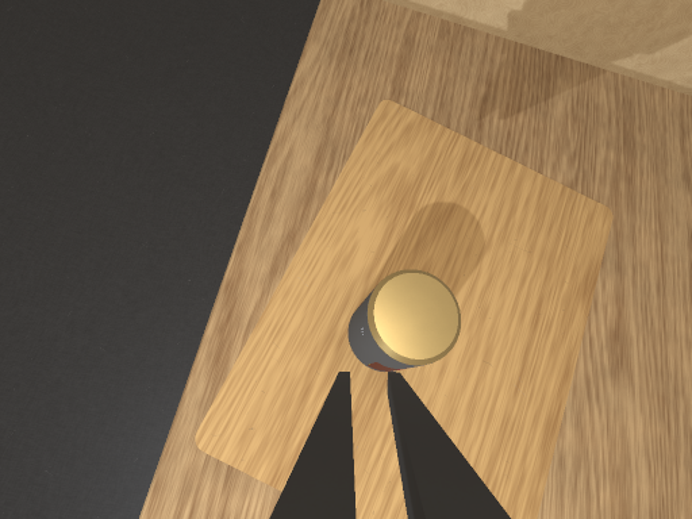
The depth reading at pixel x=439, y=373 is 16 in.
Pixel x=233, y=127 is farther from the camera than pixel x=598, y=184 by 28 in.
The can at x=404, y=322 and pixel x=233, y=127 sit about 43 in from each other.
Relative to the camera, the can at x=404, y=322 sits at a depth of 12 in.
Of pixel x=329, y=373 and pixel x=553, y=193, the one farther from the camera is pixel x=553, y=193.
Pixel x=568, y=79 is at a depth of 22 in.
